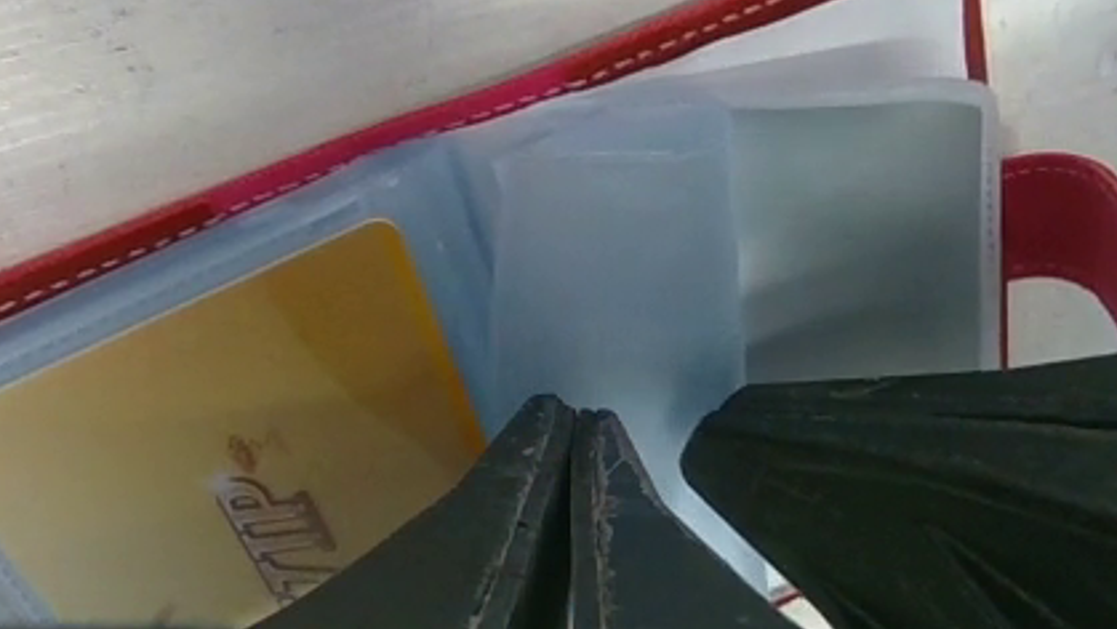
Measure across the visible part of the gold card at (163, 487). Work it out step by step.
Physical span ≈ 5.5 cm
Endpoints: (8, 558), (452, 357)
Span in the image = sqrt((452 - 8)^2 + (558 - 357)^2) = 487 px
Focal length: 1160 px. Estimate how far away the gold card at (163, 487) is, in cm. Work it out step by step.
Distance from the camera = focal length * physical span / span in the image = 1160 * 5.5 / 487 = 13.1 cm
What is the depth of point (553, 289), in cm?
14.7
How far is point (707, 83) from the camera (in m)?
0.14
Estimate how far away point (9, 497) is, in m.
0.13
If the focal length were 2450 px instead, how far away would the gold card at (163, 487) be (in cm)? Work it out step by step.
Distance from the camera = focal length * physical span / span in the image = 2450 * 5.5 / 487 = 27.7 cm
